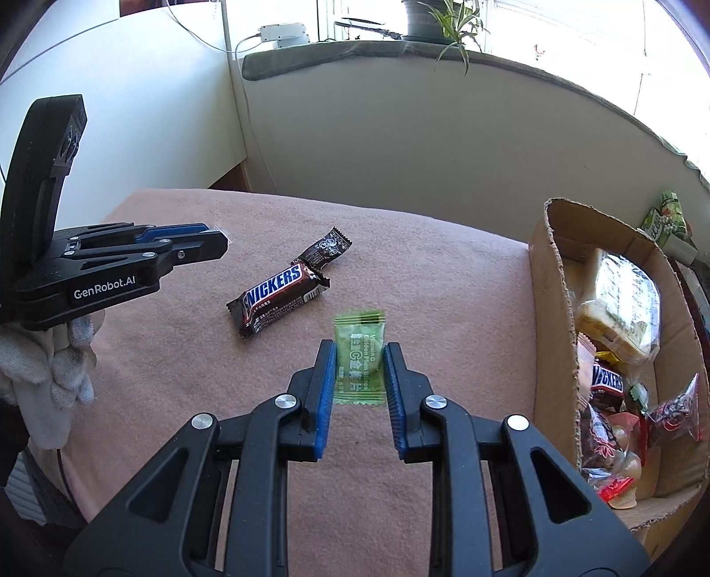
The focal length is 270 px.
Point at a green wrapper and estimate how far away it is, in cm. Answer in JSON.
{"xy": [358, 331], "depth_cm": 12.6}
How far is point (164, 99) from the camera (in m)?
0.388
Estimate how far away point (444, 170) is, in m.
0.576
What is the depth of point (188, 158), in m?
0.529
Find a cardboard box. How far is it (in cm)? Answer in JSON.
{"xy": [570, 229], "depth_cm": 20.5}
